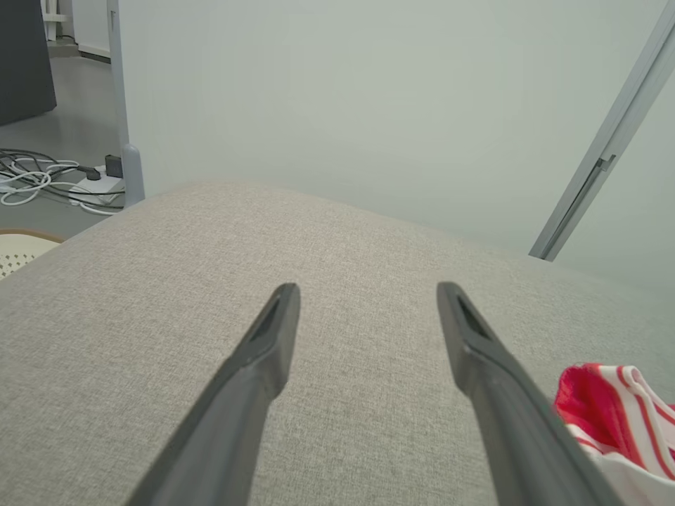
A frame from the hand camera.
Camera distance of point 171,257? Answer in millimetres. 326 millimetres
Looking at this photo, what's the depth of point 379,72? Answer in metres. 0.639 metres
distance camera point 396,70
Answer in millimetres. 631 millimetres
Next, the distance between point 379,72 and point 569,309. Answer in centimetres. 52.6 centimetres
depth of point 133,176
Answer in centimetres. 88.8 centimetres
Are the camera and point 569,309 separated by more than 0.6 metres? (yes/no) No
